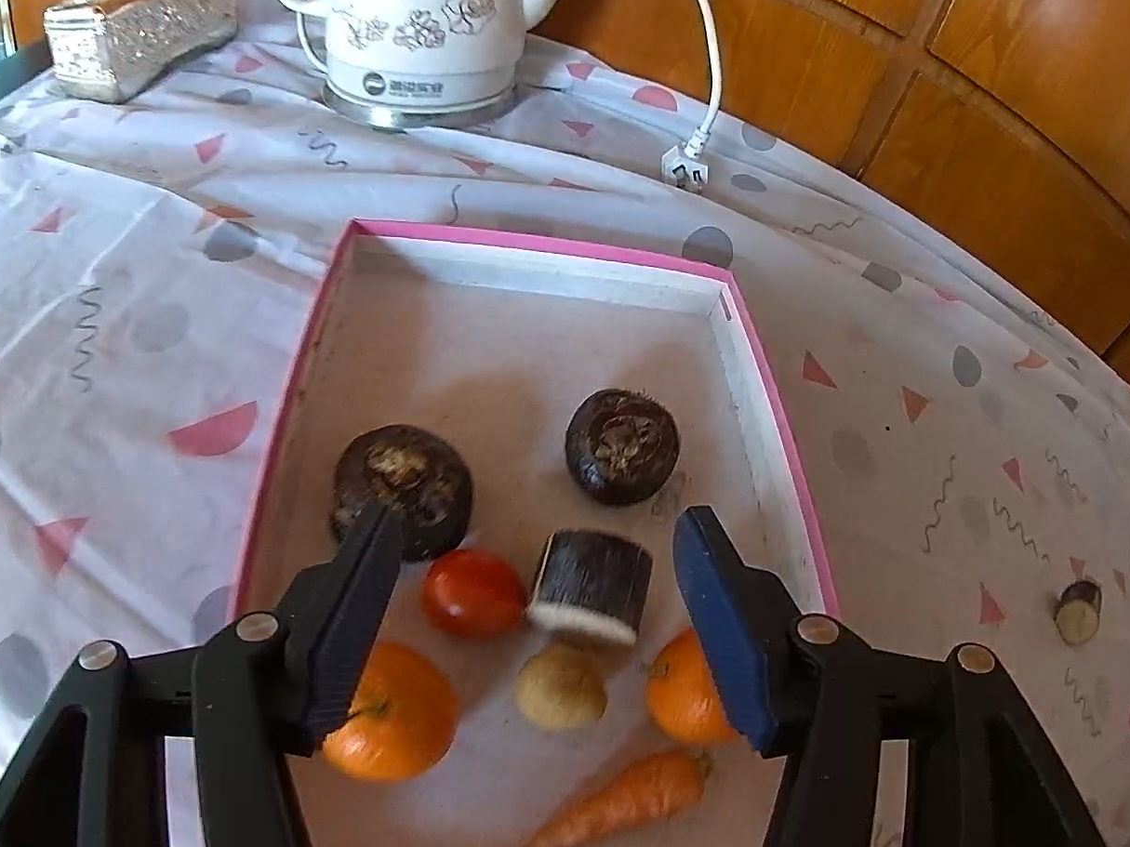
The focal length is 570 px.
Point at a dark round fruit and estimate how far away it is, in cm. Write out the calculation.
Location: (621, 447)
Endpoints: (571, 420), (670, 476)
Span in the image = √((670 − 571)² + (476 − 420)²) = 114 px
True span ≈ 4.2 cm
Distance from the camera = focal length × true span / span in the image = 570 × 4.2 / 114 = 21.0 cm
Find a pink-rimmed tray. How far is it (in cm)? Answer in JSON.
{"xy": [754, 364], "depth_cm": 24.2}
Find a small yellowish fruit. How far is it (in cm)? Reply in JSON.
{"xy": [560, 689], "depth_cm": 14.3}
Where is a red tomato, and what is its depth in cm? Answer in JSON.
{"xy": [471, 593], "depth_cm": 15.8}
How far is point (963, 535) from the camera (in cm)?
24.1
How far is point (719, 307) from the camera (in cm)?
27.7
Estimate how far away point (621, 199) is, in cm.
31.4
